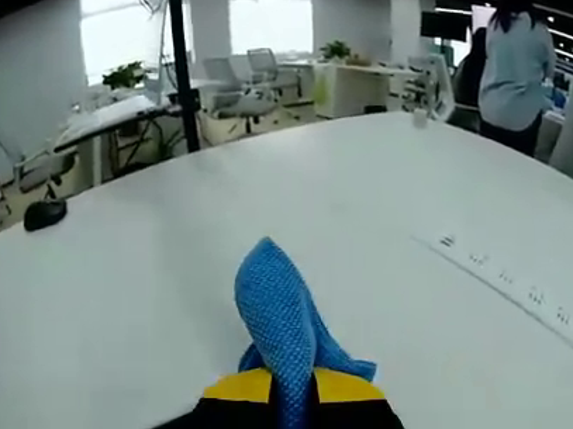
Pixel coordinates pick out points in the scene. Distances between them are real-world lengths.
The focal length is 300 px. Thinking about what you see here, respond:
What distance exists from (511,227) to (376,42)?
6335 millimetres

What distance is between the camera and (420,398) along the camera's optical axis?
0.16 m

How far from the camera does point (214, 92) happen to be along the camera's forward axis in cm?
246.5

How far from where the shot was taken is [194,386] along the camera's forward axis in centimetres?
18.2

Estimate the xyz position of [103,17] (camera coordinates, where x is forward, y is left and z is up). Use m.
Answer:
(2.891, 2.512, 2.844)

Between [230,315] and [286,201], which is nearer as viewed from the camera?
[230,315]

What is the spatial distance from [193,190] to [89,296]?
23.6 cm

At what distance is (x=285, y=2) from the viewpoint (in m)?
4.17

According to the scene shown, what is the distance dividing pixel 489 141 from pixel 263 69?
11.603ft

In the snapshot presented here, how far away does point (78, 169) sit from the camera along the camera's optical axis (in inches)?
79.23

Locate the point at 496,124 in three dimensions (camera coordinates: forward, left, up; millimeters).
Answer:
(1341, -1202, 539)

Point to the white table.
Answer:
[134, 300]

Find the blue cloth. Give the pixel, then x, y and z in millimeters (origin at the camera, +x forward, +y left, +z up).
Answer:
[289, 335], at (100, -1, -43)

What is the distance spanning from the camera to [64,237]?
1.168 ft

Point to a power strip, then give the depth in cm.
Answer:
(521, 290), 23.6 cm

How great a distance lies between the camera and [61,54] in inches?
109.07

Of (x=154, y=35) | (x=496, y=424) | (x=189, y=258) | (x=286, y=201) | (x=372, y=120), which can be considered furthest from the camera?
(x=372, y=120)

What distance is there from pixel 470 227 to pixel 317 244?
0.690 feet

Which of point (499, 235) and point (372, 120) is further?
point (372, 120)

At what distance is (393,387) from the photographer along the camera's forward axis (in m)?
0.17
